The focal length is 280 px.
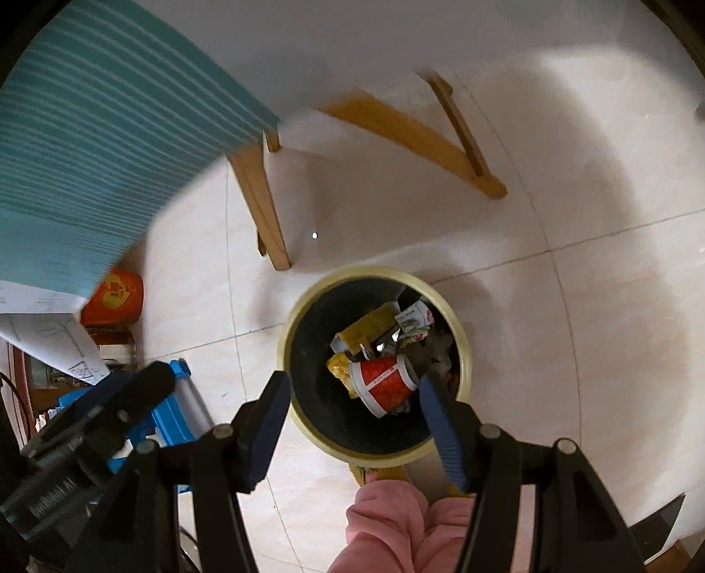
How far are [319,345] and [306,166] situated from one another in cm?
48.9

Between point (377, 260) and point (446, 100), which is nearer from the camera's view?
point (446, 100)

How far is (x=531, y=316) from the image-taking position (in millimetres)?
431

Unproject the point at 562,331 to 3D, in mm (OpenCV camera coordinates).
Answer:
(388, 77, 401)

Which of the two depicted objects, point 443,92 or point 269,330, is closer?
point 443,92

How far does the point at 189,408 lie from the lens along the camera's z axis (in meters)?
0.75

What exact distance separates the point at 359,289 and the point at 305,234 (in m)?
0.32

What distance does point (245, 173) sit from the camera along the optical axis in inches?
11.25

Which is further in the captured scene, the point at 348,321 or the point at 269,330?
the point at 269,330

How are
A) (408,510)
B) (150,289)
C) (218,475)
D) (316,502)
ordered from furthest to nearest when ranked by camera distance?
(150,289) → (316,502) → (408,510) → (218,475)

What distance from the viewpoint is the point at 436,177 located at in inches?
21.21

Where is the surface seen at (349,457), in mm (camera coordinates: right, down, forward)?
(-4, 202, 287)

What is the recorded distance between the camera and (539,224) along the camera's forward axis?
0.44 metres

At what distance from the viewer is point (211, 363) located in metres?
0.73

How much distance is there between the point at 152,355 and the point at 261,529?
2.560 feet

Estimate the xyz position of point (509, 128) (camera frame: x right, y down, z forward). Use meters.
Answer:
(0.351, -0.364, 0.483)

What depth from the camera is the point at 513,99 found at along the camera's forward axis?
0.48 m

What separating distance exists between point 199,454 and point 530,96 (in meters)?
0.82

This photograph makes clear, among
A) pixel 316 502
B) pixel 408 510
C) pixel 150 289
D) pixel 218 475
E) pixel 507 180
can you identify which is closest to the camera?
pixel 218 475

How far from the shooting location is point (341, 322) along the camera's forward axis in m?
0.43

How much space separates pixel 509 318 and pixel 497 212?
0.677 feet

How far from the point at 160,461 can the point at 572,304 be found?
0.58m

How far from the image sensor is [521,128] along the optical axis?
0.47 metres
